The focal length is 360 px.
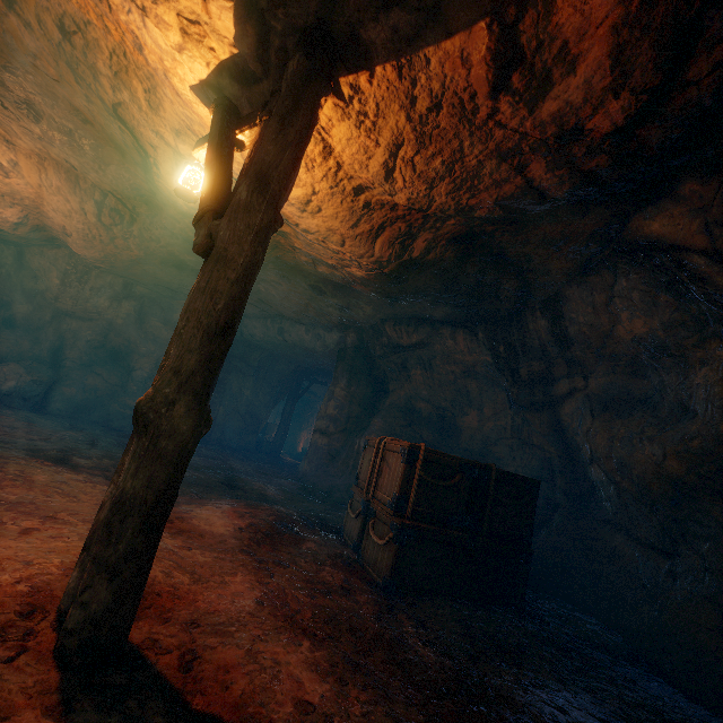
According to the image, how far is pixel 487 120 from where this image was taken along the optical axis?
3461 millimetres

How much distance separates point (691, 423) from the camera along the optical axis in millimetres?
4770

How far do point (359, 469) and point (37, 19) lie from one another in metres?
7.36

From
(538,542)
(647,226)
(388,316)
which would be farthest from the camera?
(388,316)

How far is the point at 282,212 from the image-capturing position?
5.75m

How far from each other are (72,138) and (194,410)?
22.2ft

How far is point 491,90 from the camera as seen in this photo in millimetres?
3199

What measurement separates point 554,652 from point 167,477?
4.19 meters

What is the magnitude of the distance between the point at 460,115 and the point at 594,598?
22.2ft

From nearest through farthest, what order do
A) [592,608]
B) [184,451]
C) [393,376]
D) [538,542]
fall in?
[184,451], [592,608], [538,542], [393,376]

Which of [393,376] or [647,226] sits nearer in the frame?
[647,226]

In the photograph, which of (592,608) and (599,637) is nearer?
(599,637)

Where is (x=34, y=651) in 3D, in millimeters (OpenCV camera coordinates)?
(-1767, 1566, 1953)

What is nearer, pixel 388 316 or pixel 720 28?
pixel 720 28

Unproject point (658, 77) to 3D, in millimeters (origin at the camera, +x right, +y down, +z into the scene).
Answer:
(2304, -2207, 2809)

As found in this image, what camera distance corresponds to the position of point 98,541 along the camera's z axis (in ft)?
7.00

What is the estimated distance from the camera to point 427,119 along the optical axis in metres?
3.59

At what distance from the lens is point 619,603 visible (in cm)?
508

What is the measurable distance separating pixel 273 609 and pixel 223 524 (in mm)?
1944

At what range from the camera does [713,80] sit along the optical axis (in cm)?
276

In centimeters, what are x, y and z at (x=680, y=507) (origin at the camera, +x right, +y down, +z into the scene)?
(419, 192, 475)

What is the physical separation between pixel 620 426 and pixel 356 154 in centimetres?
587

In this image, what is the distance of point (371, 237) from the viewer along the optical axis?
569cm
